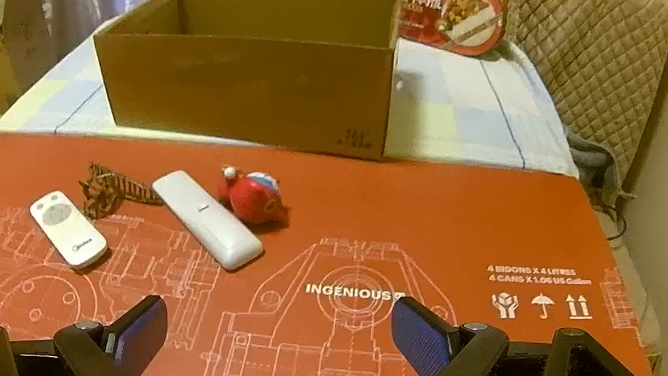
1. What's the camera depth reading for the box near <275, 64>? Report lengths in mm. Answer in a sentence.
From the lens, the box near <275, 64> is about 415mm away.
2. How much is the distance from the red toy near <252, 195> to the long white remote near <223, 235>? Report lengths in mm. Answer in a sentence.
The distance from the red toy near <252, 195> to the long white remote near <223, 235> is 42mm.
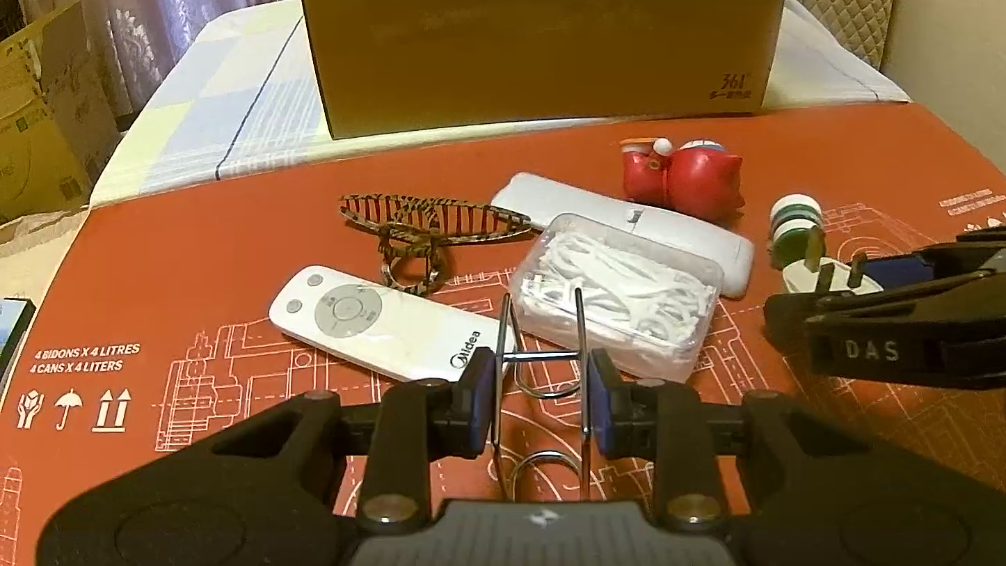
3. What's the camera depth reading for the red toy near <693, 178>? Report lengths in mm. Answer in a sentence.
From the lens, the red toy near <693, 178> is about 264mm away.
